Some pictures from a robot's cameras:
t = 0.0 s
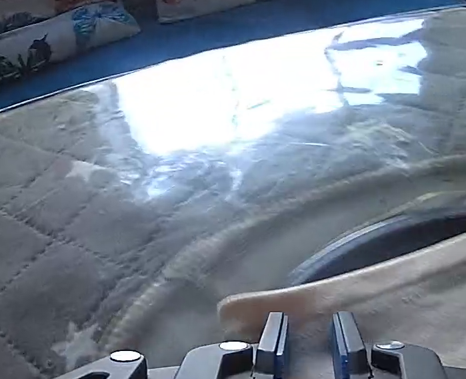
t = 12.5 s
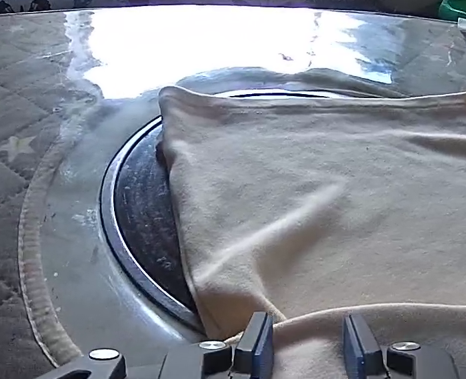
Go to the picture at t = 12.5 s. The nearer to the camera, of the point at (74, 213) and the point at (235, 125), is the point at (74, 213).
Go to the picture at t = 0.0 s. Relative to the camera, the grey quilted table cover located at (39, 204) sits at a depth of 26.1 centimeters.
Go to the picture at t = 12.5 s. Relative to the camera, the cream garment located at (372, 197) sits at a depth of 26.5 centimeters.
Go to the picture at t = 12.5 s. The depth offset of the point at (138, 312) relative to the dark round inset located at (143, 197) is -6.1 centimeters.
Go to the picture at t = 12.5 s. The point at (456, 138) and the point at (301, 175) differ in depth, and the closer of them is the point at (301, 175).
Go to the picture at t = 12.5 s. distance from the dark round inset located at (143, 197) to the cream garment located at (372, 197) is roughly 12.5 centimeters
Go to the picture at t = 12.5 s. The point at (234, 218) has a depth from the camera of 24.4 centimeters.
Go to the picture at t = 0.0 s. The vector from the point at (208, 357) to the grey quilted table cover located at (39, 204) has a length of 19.3 centimeters.
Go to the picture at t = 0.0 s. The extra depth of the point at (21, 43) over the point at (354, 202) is 107.9 centimeters.
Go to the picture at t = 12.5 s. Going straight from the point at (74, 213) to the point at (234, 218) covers 8.2 centimeters.
